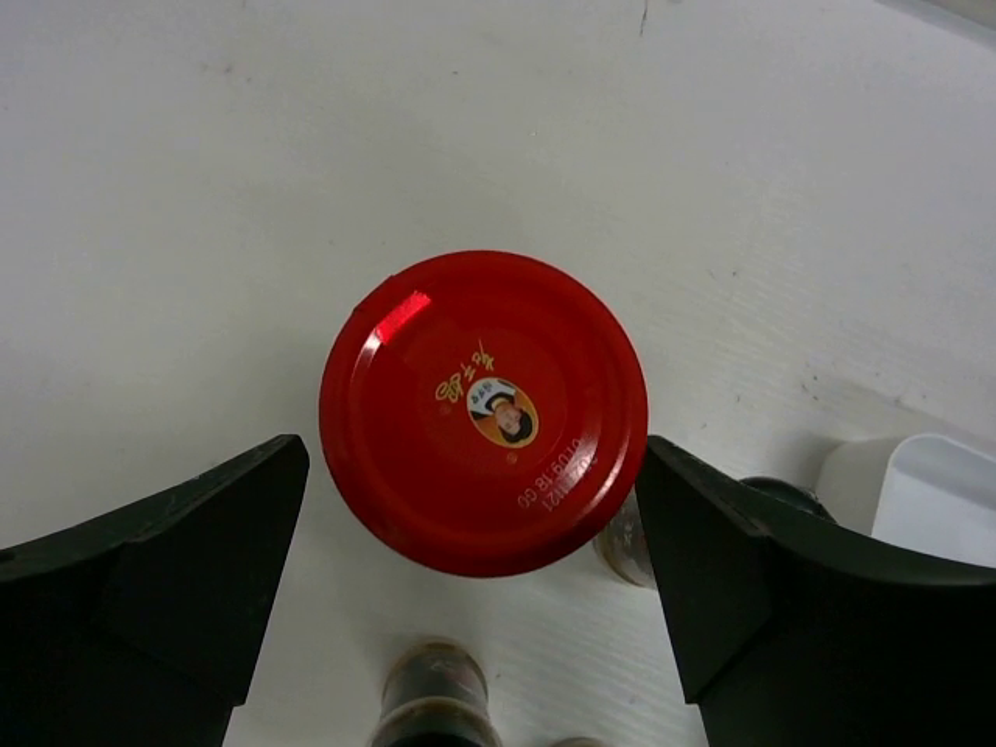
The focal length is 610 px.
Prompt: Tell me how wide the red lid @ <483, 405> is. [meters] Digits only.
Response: 0.065

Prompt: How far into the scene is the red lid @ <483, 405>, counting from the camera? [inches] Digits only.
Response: 4.7

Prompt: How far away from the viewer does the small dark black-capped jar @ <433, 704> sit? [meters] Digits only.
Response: 0.156

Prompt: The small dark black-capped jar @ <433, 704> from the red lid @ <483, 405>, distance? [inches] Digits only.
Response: 3.4

